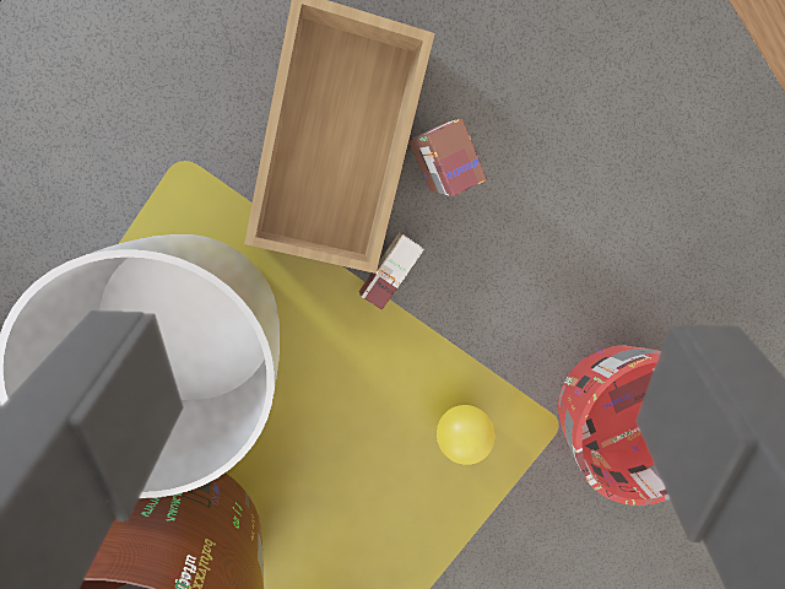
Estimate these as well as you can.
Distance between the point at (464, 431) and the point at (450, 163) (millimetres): 187
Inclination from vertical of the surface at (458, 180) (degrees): 90
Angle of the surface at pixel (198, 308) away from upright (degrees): 90
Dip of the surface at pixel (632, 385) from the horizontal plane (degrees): 0
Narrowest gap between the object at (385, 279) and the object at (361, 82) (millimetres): 4
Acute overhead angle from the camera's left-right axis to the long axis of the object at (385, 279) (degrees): 55
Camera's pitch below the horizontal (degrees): 75
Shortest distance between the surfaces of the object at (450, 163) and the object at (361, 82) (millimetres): 5
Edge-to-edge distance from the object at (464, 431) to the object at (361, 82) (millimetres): 122
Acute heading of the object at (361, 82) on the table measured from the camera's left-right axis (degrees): 76
